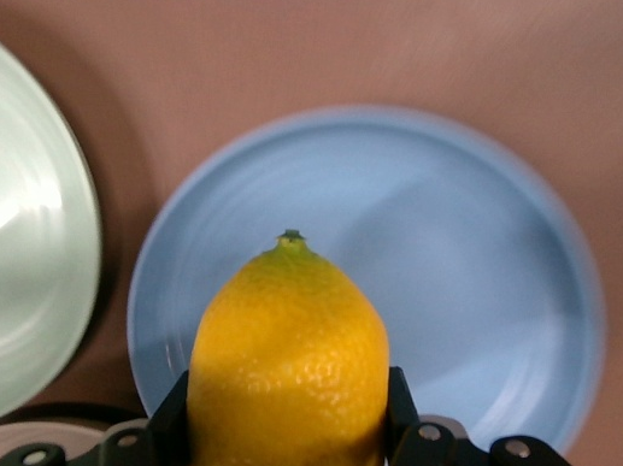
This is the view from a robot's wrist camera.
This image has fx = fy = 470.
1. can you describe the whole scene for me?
a yellow lemon with a greenish tip sits between the dark jaws of a gripper at the bottom of the view. behind it is a round blue plate on a brownish-pink surface, with a pale green dish partly visible on the left. part of another light, pinkish round item shows in the bottom left corner.
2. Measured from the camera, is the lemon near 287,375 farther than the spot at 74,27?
no
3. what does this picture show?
a gripper holding a lemon in front of a blue plate, with part of a pale green dish off to the left.
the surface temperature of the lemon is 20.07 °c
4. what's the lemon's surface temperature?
20.07 °c
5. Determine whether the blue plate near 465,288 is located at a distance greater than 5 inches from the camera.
yes
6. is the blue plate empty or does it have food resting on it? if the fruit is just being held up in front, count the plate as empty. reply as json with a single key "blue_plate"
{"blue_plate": "empty"}
